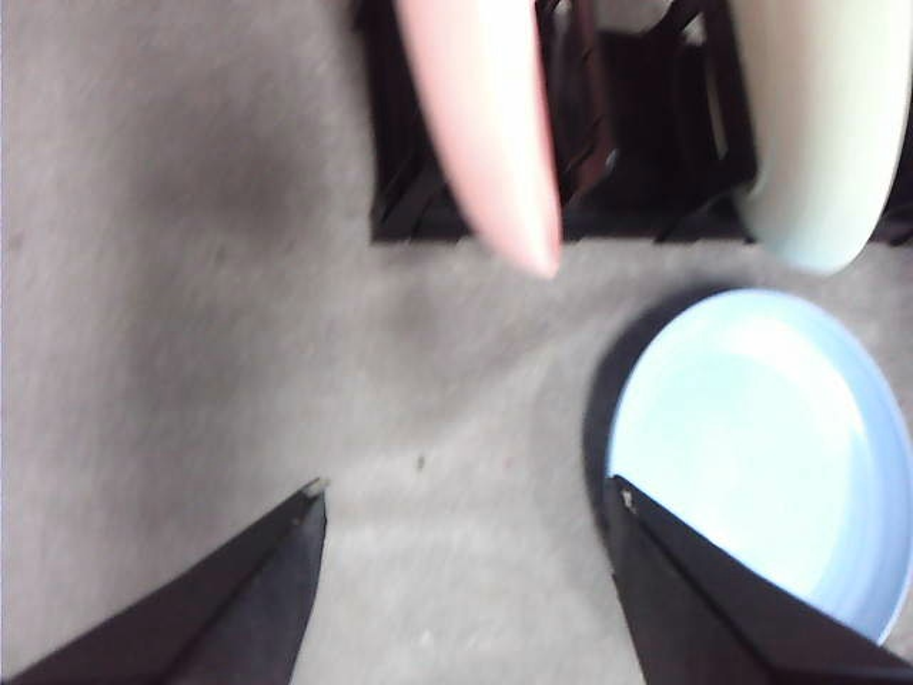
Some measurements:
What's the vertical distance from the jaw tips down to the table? The tips are 16.5 cm up.
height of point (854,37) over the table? Its height is 15.7 cm.
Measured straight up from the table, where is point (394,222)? Its height is 2.3 cm.
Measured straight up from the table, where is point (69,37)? It's 0.0 cm up.
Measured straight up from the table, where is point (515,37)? It's 13.7 cm up.
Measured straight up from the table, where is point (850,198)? It's 12.9 cm up.
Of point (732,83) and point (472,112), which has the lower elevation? It's point (732,83).
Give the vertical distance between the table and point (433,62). It's 12.7 cm up.
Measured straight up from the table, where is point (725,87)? It's 7.4 cm up.
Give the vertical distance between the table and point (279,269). It's 0.0 cm up.
